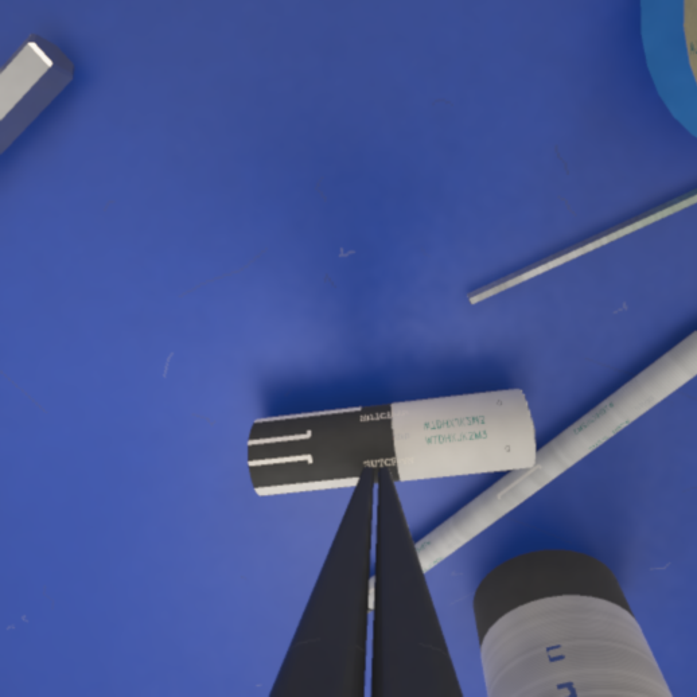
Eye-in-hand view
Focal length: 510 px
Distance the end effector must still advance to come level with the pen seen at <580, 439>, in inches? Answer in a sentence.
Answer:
The forward distance from the fingertips along the gripper's axis to the pen seen at <580, 439> is 0.6 inches.
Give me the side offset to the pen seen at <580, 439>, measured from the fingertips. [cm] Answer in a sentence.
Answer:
In the left-right direction, the pen seen at <580, 439> is displaced from the claw by 5.0 centimeters to the right.
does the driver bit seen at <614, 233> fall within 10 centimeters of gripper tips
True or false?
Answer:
true
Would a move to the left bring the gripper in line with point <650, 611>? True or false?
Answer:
false
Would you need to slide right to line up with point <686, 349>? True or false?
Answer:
true
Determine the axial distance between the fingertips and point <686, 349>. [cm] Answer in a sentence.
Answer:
Only counting the approach direction, point <686, 349> is forward of the fingertip plane by 1.7 centimeters.
